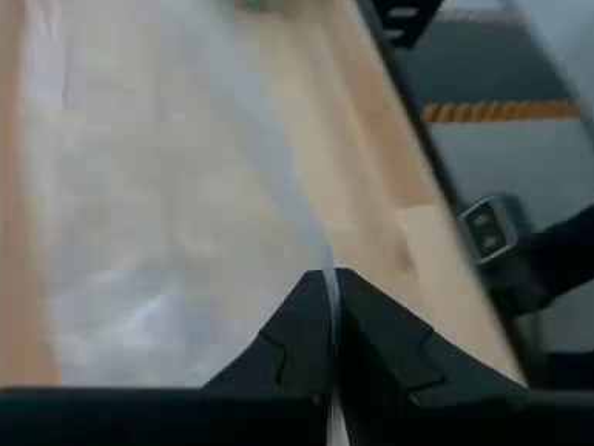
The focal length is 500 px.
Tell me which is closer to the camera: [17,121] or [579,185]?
[17,121]

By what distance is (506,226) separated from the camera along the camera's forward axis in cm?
38.5

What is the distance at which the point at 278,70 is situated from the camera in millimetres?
459

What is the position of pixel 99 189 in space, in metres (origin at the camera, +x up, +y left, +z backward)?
(0.025, 0.142, -0.354)

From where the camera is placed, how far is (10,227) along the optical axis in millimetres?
324

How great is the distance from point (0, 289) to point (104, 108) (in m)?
0.157

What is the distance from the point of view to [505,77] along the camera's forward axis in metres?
1.845

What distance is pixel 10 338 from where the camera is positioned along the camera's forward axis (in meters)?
0.295

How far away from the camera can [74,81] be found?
390mm

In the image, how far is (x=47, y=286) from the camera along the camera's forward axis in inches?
12.38

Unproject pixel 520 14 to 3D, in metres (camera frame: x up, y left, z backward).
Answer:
(0.879, -0.943, -2.081)

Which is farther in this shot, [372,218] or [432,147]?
[432,147]

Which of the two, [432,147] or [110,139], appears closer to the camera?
[110,139]

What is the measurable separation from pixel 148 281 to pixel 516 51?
200.1 centimetres

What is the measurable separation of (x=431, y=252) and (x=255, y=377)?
372mm

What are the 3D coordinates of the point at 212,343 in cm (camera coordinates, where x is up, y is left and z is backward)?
(-7.9, 5.6, -32.9)

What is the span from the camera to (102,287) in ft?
1.063

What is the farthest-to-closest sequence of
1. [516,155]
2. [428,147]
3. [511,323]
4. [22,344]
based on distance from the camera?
1. [516,155]
2. [428,147]
3. [511,323]
4. [22,344]

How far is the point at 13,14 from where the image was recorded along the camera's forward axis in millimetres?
402

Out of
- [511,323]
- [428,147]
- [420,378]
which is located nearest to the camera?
[420,378]

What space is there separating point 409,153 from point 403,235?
0.088 meters

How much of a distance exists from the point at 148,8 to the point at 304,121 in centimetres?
17.9

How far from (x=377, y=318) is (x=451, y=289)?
34.4 cm
